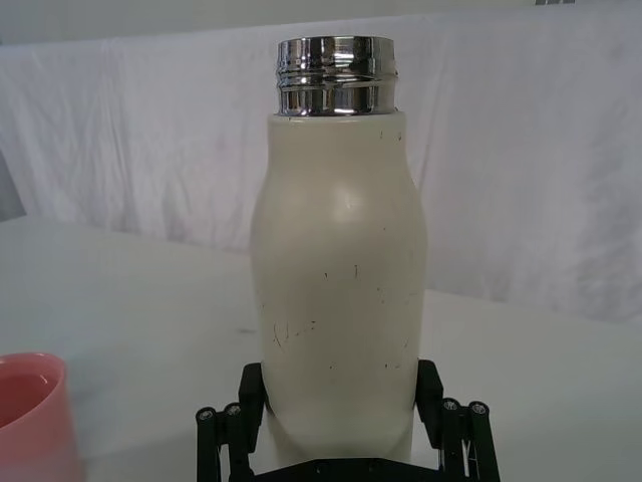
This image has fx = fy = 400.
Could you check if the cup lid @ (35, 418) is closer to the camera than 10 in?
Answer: yes
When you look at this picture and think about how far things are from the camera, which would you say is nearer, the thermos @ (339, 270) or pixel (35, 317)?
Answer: I'd say the thermos @ (339, 270).
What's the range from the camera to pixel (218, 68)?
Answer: Depth: 56.8 cm.
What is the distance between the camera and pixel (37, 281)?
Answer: Approximately 51.0 cm.
